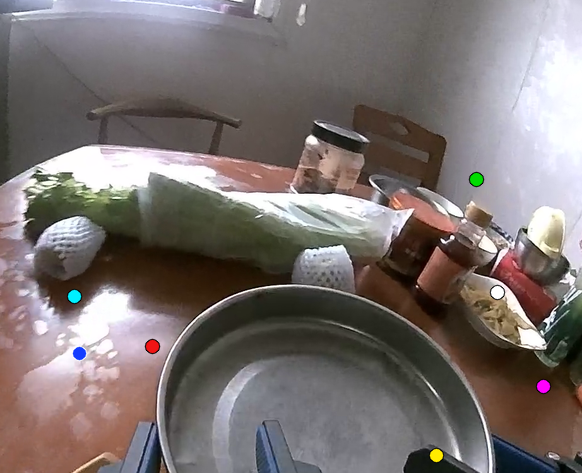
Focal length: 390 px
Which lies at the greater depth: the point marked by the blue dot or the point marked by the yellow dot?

the point marked by the blue dot

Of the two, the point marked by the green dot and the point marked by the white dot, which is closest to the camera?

the point marked by the white dot

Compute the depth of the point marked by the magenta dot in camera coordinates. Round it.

46 centimeters

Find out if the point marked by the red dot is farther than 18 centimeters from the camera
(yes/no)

yes

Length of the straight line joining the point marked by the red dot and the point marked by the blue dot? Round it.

6 centimeters

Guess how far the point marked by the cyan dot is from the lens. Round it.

30 centimeters

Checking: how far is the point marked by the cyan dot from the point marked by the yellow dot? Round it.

31 centimeters

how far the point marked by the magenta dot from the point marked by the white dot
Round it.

17 centimeters

